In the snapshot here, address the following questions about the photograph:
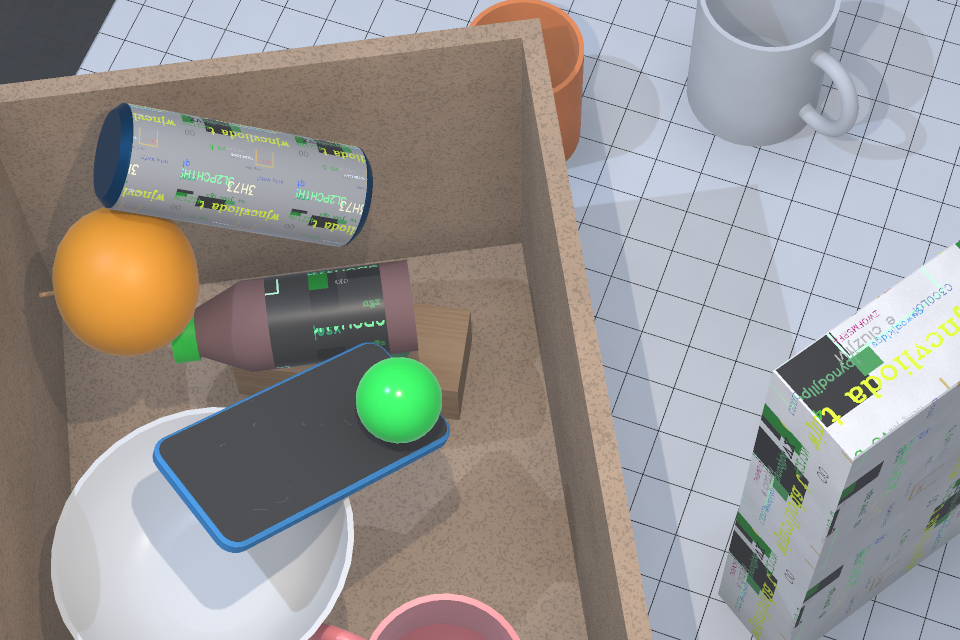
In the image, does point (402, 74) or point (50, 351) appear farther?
point (50, 351)

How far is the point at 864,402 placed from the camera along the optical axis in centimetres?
91.6

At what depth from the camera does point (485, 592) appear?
1.182 m

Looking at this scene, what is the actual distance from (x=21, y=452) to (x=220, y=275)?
231 millimetres

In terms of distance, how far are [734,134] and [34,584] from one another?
516 millimetres

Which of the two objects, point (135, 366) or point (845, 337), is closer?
point (845, 337)

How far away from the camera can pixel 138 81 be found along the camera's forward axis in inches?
42.53

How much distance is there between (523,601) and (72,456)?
0.899ft

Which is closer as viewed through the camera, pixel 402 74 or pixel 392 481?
pixel 402 74

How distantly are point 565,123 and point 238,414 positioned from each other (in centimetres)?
32.6

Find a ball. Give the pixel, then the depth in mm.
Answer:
(399, 400), 1031 mm

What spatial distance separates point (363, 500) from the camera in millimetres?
1208

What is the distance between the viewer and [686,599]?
118.2 cm

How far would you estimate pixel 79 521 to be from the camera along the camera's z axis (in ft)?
3.488

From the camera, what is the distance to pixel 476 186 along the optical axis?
121.5cm

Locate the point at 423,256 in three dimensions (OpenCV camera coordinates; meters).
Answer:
(-0.034, -0.038, 1.279)

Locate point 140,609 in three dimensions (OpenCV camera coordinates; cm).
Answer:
(-17.0, 14.5, 106.5)

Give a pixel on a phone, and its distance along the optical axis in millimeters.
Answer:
(284, 453), 1038 millimeters

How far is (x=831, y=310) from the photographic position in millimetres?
1262
